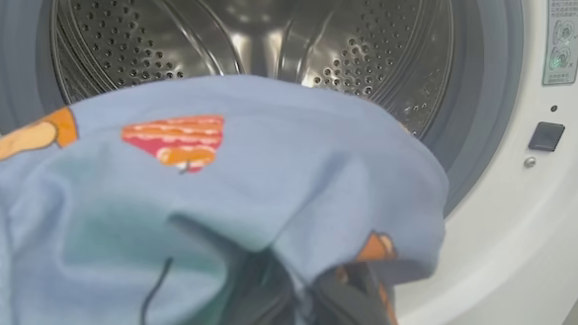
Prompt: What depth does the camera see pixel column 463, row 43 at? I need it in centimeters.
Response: 31.2 centimeters

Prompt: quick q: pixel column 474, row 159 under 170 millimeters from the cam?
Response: no

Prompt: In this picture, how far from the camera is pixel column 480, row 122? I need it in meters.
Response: 0.327 meters

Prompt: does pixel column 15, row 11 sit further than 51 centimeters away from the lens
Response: no

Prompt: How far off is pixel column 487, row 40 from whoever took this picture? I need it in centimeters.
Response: 29.4 centimeters

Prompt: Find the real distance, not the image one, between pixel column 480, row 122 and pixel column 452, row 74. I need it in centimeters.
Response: 3.9 centimeters

